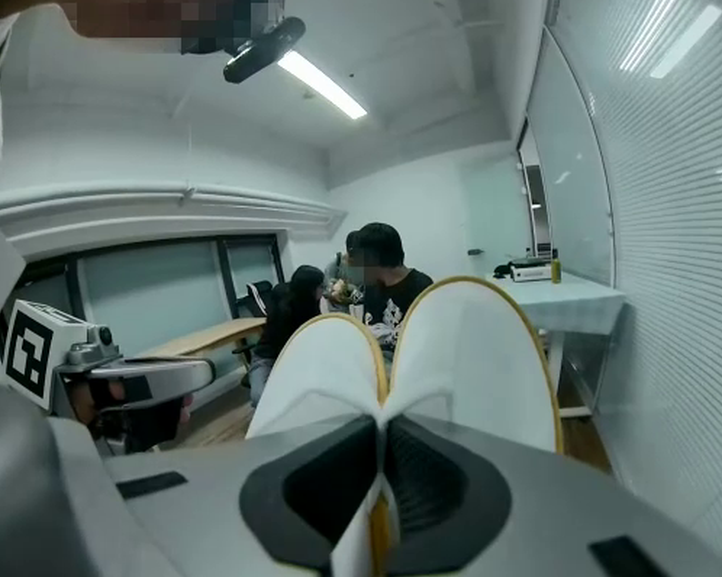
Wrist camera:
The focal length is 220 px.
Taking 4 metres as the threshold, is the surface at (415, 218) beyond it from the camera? no
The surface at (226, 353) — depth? 2.49 metres
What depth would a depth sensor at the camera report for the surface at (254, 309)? 2.76 metres
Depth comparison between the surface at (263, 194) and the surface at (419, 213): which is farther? the surface at (419, 213)
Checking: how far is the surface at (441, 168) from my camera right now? 2.71 metres
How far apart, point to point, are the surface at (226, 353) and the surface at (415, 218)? 3.08 metres
